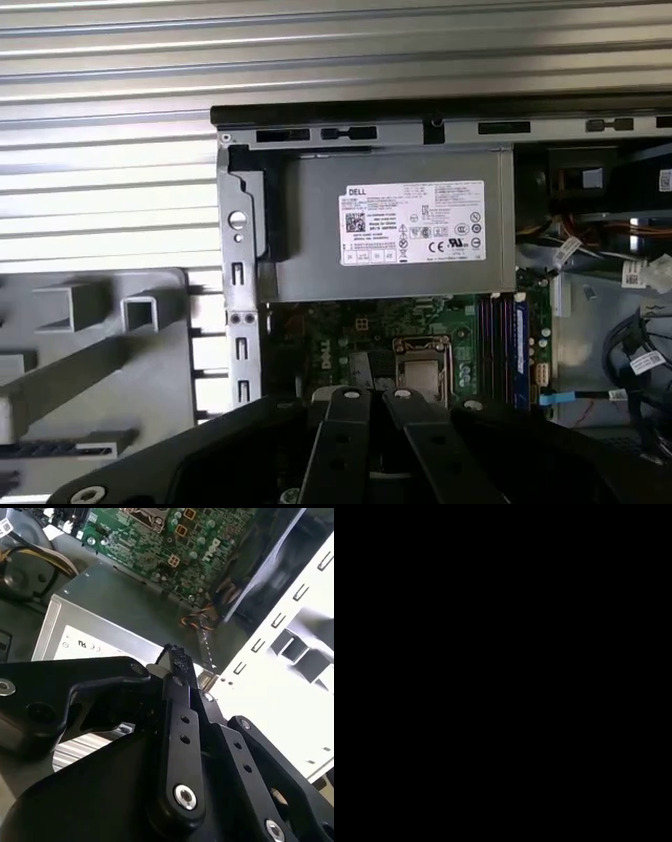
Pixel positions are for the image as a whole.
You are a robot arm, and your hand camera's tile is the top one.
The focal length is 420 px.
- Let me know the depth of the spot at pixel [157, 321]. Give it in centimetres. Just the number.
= 34.0
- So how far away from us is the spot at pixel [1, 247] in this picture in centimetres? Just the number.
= 37.9
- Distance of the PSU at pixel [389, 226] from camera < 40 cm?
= yes
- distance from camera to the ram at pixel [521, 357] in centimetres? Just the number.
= 34.5
